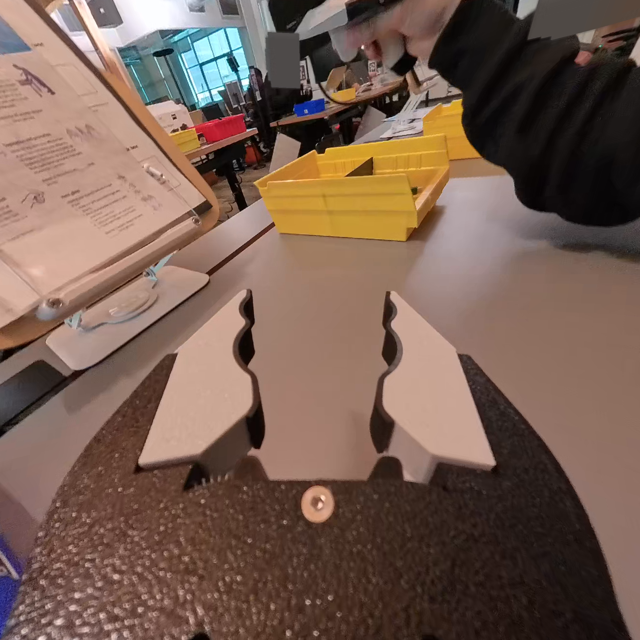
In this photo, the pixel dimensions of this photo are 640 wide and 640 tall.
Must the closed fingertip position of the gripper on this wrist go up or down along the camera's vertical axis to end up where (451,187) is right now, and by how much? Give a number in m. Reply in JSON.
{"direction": "up", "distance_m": 0.257}

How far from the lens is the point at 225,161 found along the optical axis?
6.342 feet

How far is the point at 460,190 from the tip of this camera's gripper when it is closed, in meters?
0.53

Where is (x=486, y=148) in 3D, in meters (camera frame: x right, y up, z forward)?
(0.196, 0.202, 0.316)

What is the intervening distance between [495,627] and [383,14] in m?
0.45

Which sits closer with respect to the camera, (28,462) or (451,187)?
(28,462)

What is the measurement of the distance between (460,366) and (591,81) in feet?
1.15

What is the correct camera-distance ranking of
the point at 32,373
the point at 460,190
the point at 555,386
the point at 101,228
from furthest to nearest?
the point at 460,190, the point at 32,373, the point at 101,228, the point at 555,386

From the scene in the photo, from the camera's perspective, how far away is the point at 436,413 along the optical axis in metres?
0.07

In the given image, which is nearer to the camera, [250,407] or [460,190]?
[250,407]

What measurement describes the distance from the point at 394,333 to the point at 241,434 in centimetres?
6.3

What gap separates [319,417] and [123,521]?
0.19 m

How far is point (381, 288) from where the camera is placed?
350 millimetres

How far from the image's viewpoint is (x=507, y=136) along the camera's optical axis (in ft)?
0.94

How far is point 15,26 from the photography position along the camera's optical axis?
298 mm

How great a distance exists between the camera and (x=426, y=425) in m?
0.07

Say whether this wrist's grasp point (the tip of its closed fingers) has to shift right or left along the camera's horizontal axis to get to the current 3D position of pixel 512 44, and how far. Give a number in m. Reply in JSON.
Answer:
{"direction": "right", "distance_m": 0.187}

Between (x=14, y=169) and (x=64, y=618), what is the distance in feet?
1.34

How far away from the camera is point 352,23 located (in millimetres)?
298

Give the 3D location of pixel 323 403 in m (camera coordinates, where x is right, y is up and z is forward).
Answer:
(0.003, -0.075, 0.242)

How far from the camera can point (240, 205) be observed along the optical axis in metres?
2.44

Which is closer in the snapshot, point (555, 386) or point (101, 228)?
point (555, 386)

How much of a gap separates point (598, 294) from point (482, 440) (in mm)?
321

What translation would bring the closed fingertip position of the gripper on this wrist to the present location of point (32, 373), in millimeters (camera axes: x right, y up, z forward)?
(-391, -87, 212)

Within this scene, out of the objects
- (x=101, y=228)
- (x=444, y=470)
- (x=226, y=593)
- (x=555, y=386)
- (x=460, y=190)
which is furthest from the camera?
(x=460, y=190)

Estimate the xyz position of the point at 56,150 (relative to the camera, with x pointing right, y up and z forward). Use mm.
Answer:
(-294, 190, 300)

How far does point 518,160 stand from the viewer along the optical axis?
29.2cm
